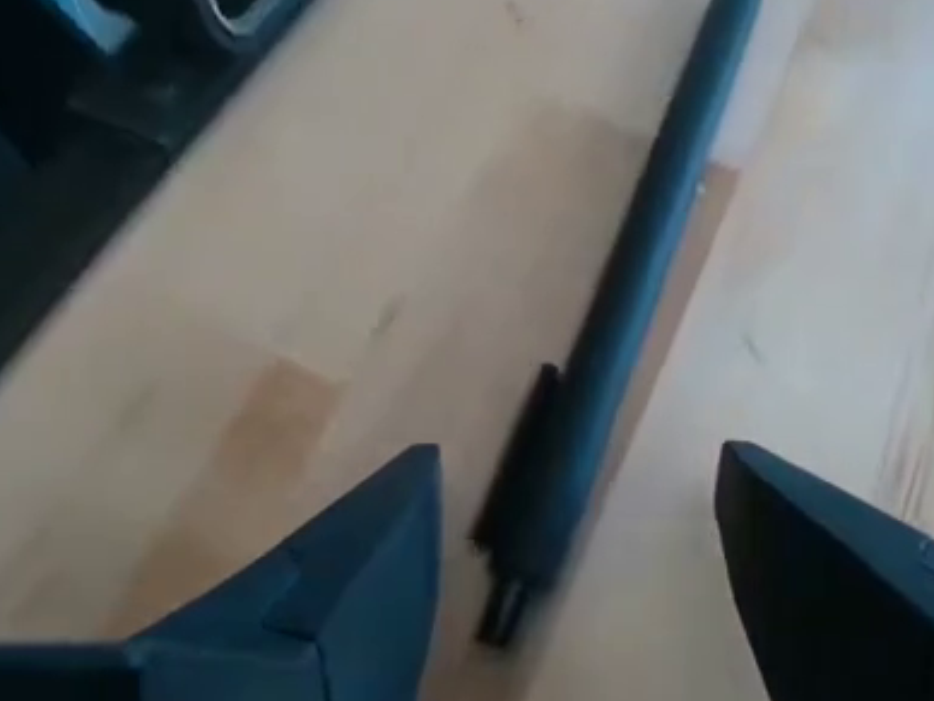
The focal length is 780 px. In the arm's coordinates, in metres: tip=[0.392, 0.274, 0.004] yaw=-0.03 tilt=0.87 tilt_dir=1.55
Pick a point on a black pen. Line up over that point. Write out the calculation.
Black pen: at (639, 266)
Spot straight below the gripper: (582, 489)
Offset right in the image: about 0.011 m
Offset up in the image: about 0.037 m
Image right, in the arm's axes = (cos(yaw), sin(yaw)) = (cos(-0.03), sin(-0.03)) = (1.000, -0.030)
Image up, in the arm's axes = (-sin(yaw), cos(yaw)) = (0.030, 1.000)
Move = offset right * image right + offset up * image up = 0.011 * (1.000, -0.030) + 0.037 * (0.030, 1.000) = (0.012, 0.037) m
New position = tip + move = (0.392, 0.274) + (0.012, 0.037) = (0.404, 0.311) m
Length of the move = sqrt(0.012^2 + 0.037^2) = 0.039 m
Lined up to begin with (within 0.02 m)? 0.039 >= 0.02, so no
